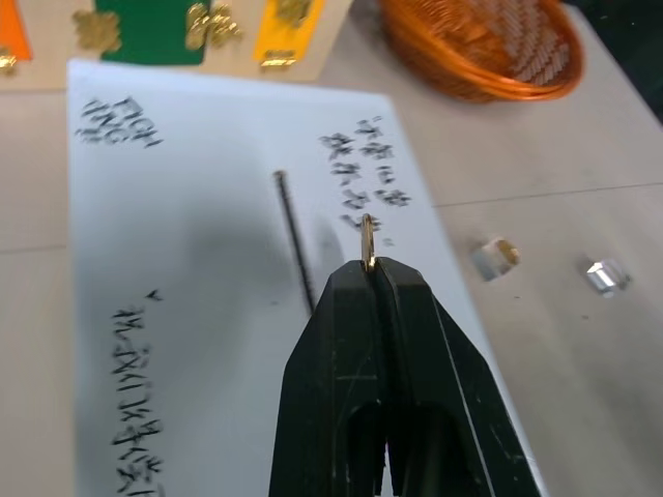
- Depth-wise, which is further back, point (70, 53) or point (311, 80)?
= point (311, 80)
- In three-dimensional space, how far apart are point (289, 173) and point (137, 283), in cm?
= 5.9
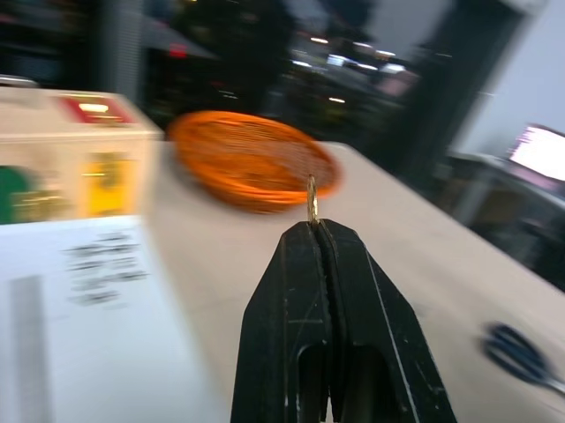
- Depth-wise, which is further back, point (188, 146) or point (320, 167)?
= point (320, 167)
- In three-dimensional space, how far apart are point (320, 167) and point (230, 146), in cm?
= 15.7
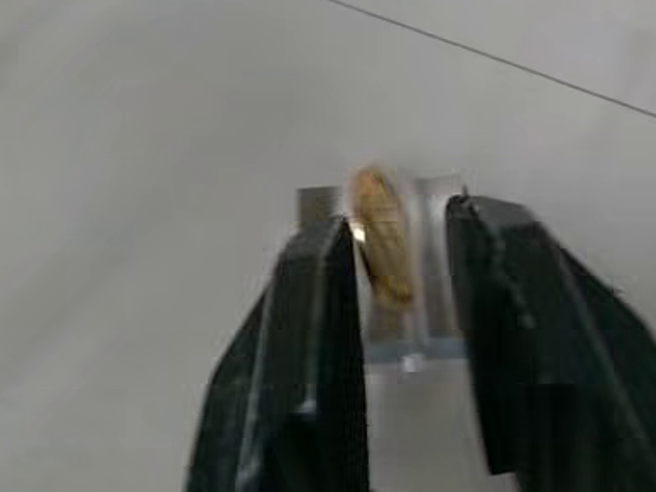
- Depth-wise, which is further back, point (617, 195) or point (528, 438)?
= point (617, 195)
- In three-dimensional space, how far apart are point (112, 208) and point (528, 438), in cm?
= 9.0
